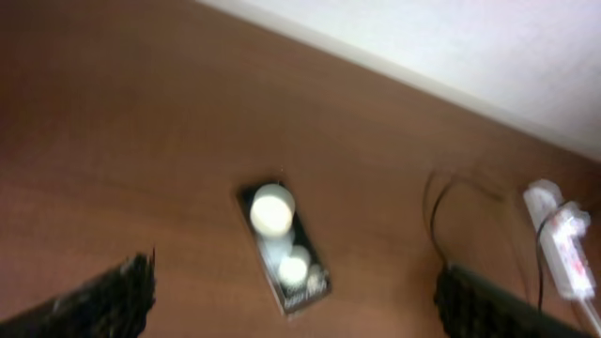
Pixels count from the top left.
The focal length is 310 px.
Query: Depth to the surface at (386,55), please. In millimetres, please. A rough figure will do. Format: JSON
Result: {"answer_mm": 629}
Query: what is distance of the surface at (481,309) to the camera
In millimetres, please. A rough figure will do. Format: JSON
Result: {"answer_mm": 77}
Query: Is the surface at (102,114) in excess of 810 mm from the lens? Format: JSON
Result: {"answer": false}
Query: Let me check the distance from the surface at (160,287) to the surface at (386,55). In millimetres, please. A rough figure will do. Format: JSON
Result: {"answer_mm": 576}
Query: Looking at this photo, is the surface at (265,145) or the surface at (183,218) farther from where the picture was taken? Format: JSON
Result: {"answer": "surface at (265,145)"}
